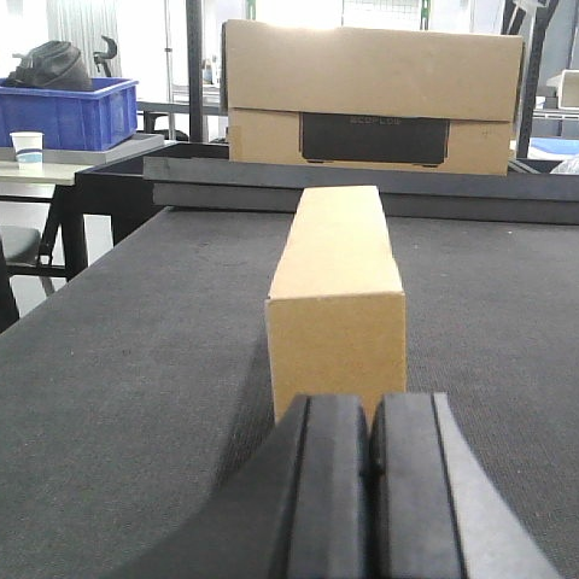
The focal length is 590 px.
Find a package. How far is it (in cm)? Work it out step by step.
Pixel: (337, 296)
Edge pixels: (265, 307), (404, 303)
Size in pixels = √((404 - 265)² + (307 - 303)²) = 139 px
Physical size ≈ 5.4 cm
Depth = focal length × physical size / size in pixels = 590 × 5.4 / 139 = 22.9 cm
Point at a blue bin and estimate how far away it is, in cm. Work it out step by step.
Pixel: (76, 121)
Edge pixels: (62, 91), (62, 148)
Size in pixels = 148 - 91 = 57 px
Physical size ≈ 14.5 cm
Depth = focal length × physical size / size in pixels = 590 × 14.5 / 57 = 150.1 cm
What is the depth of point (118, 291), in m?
0.637
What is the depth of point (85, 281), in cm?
66.3
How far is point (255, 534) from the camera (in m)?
0.074
